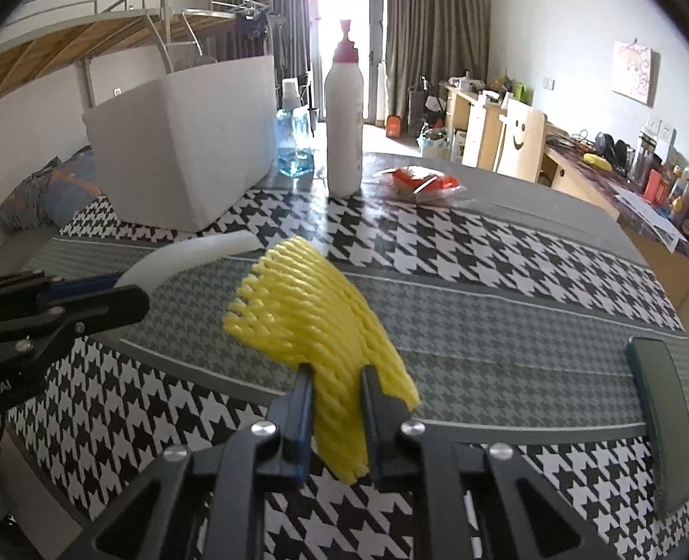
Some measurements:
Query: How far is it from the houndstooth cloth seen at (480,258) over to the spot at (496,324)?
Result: approximately 75mm
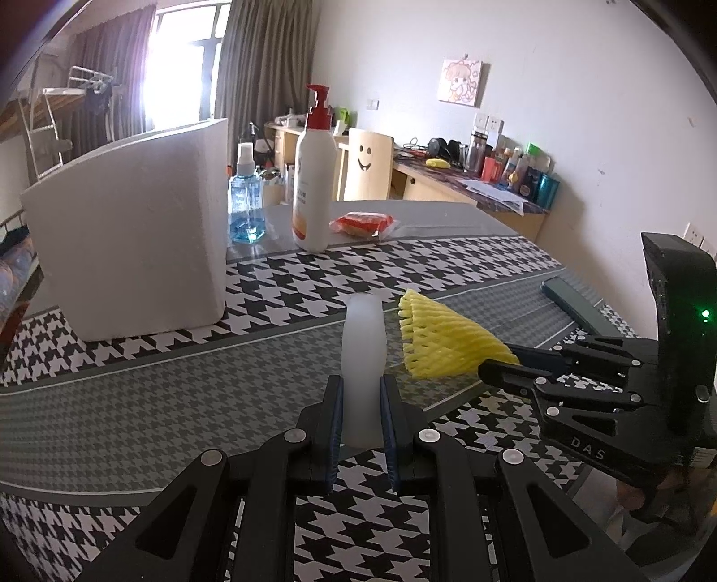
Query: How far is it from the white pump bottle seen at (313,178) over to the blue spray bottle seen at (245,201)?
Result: approximately 92mm
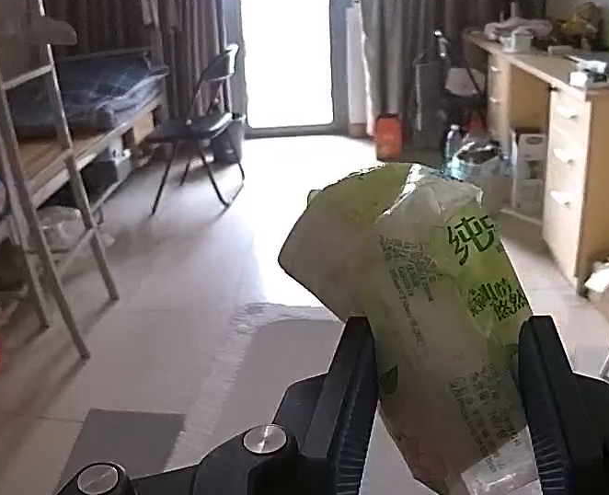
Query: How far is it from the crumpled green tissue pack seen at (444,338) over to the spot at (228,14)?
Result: approximately 3714mm
